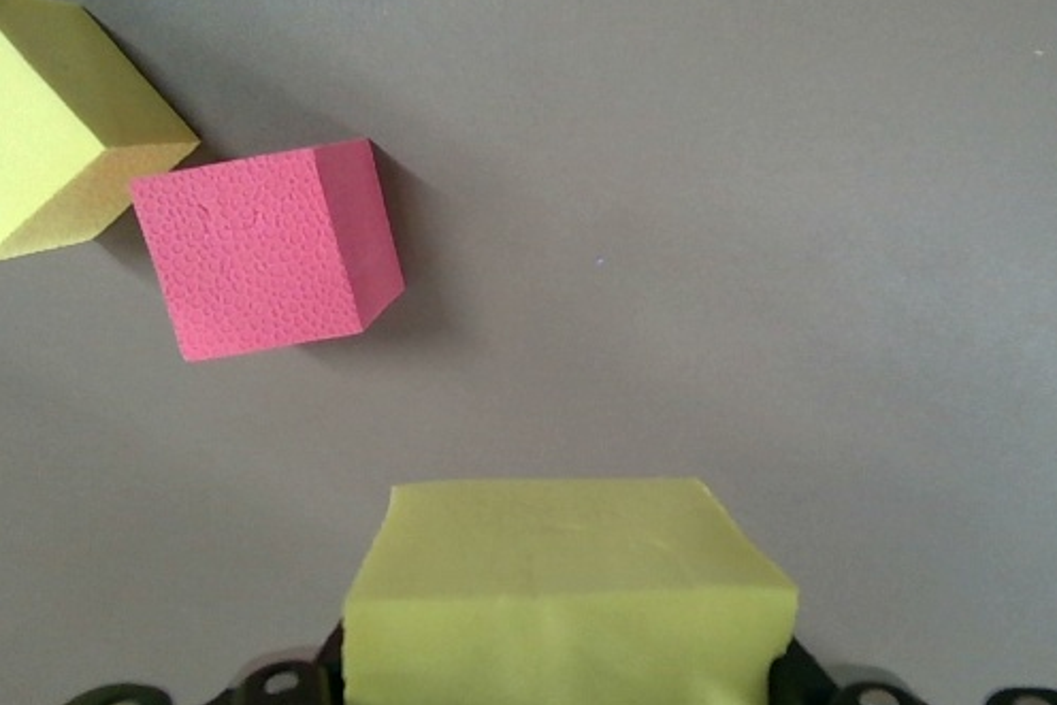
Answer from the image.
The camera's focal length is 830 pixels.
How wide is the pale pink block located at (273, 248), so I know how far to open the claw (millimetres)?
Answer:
About 77 mm across.
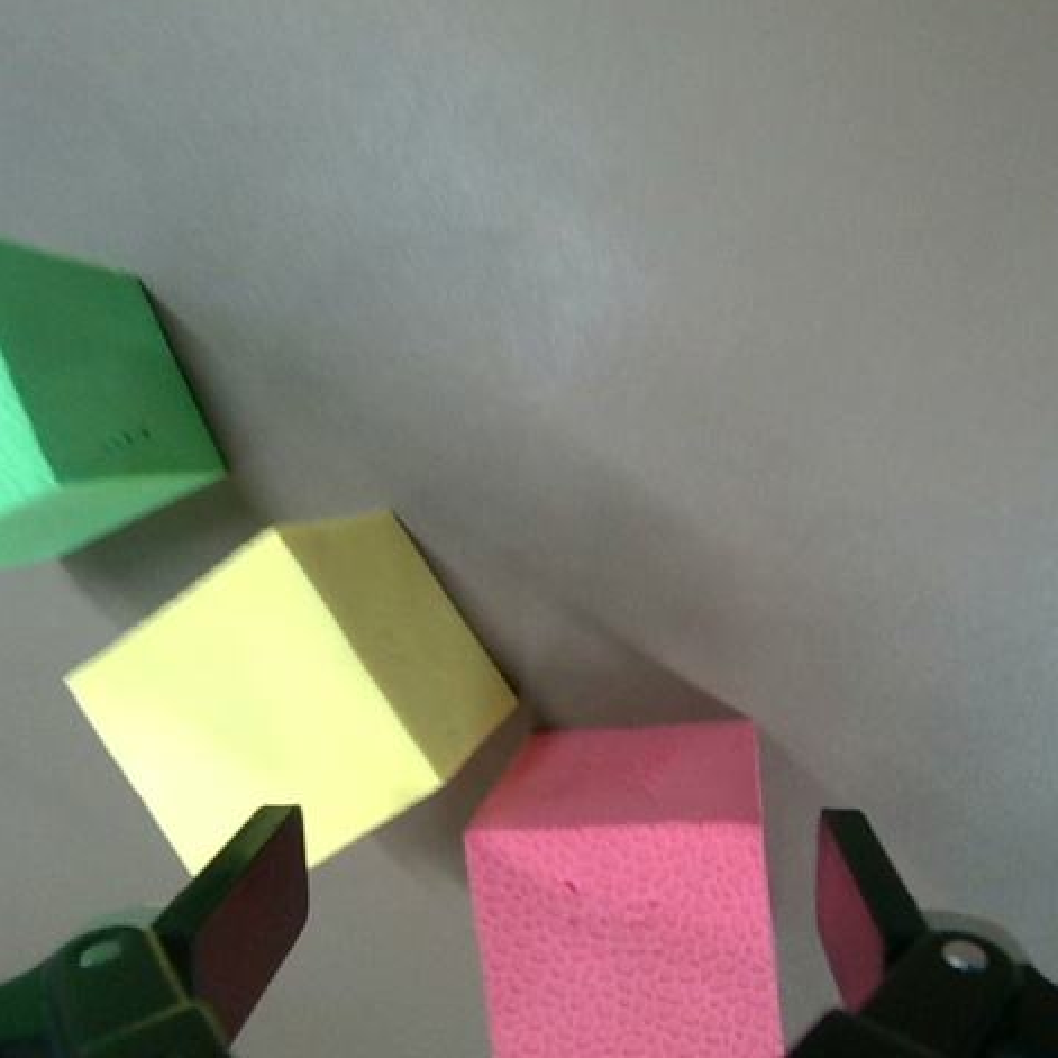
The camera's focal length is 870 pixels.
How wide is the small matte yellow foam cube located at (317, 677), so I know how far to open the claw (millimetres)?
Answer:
About 81 mm across.
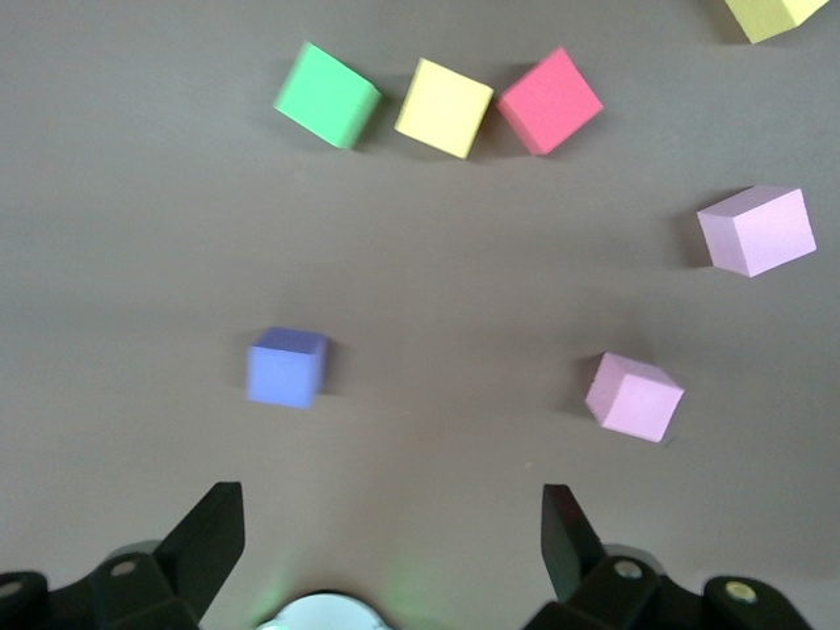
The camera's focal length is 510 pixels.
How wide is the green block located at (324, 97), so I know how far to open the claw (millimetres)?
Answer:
About 77 mm across.
